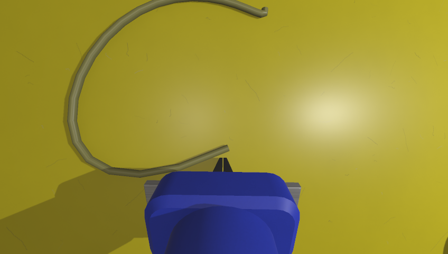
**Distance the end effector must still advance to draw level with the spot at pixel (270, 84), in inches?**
around 1.4 inches

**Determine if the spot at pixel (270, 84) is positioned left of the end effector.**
no

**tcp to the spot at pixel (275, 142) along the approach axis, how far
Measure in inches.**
around 0.7 inches

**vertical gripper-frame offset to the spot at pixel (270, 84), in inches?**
up: 2.6 inches

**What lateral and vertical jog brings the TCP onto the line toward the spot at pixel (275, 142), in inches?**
right: 2.1 inches, up: 0.5 inches

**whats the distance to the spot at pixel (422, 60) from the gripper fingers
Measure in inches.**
around 10.0 inches

